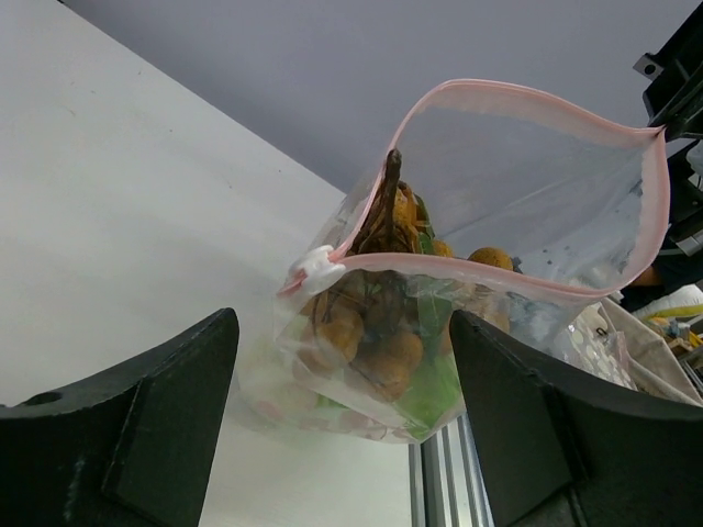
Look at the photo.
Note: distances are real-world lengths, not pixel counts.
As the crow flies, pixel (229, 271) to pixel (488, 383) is 15.2 inches.
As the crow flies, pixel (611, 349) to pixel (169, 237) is 38.6 inches.
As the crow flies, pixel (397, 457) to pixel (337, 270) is 13.7 inches.
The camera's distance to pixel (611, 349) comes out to 38.6 inches.
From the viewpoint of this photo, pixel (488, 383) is 4.5 inches away.
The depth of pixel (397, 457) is 17.2 inches.
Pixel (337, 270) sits 5.9 inches from the camera.
